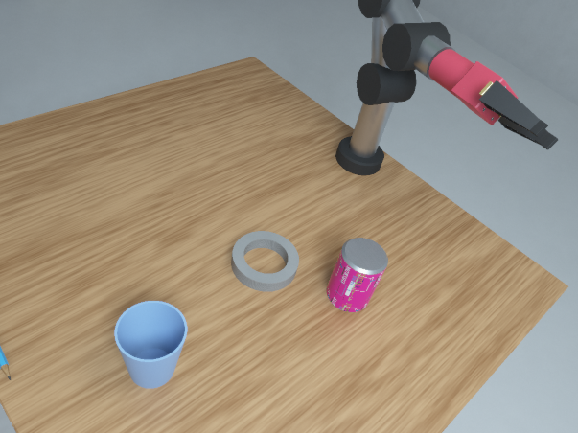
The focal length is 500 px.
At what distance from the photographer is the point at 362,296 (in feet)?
2.60

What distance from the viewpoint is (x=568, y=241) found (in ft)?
7.24

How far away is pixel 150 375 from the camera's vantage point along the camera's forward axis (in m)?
0.63

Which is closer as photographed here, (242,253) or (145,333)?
(145,333)

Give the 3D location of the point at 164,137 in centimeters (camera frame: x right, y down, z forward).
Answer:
(-26.3, -16.7, 105.5)

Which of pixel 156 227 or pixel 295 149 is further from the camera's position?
pixel 295 149

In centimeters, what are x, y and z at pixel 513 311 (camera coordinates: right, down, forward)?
(39.7, 16.9, 89.2)

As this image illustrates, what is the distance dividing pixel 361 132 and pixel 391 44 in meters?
0.21

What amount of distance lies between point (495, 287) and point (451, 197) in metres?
1.41

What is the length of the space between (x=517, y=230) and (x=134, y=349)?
1.94 meters

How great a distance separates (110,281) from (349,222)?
451 mm

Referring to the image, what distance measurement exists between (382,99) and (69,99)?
70.73 inches

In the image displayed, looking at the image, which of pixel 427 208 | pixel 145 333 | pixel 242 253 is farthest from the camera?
pixel 427 208

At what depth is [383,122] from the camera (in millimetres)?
1015

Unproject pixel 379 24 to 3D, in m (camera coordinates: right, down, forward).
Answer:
(0.166, -0.353, 0.923)

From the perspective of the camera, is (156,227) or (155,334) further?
(156,227)

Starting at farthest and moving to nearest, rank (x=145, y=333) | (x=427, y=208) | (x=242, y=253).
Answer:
(x=427, y=208)
(x=242, y=253)
(x=145, y=333)

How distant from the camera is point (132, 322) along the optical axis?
659 millimetres

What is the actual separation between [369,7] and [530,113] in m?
0.38

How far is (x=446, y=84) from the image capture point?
803mm

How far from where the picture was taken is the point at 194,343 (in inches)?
28.92

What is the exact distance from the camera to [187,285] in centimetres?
80.3

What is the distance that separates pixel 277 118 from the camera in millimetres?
1181
